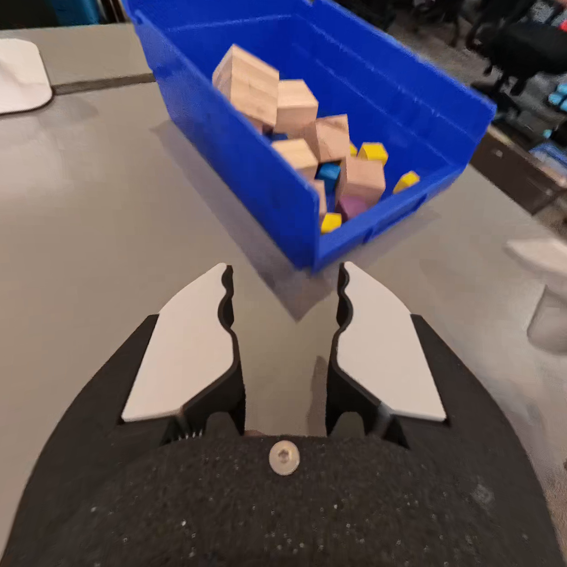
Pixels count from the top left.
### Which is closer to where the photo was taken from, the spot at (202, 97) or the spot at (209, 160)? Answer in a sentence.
The spot at (202, 97) is closer to the camera.

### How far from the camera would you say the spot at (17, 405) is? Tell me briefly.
Approximately 6.4 inches.

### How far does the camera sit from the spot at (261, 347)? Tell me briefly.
Roughly 7.8 inches.

